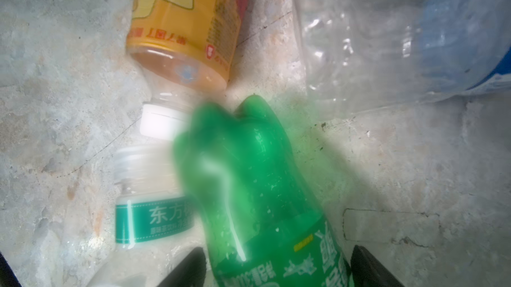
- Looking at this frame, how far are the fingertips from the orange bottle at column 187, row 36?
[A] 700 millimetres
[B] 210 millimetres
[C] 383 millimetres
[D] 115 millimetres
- [D]
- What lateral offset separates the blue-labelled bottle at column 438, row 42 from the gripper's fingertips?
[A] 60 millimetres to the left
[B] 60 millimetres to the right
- [B]
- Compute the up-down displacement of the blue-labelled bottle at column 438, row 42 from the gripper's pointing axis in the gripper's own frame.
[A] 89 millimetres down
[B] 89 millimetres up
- [B]
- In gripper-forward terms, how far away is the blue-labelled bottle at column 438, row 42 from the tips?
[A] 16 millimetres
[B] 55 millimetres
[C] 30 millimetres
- [A]
